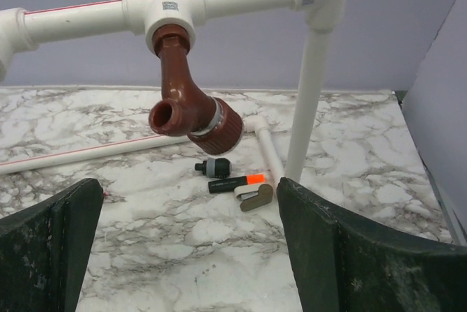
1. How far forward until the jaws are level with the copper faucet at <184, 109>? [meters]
0.042 meters.
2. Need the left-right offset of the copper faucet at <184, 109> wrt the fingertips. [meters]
Left 0.003 meters.
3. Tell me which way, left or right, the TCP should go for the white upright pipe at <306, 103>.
Right.
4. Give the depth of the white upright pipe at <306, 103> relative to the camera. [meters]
0.316 meters.
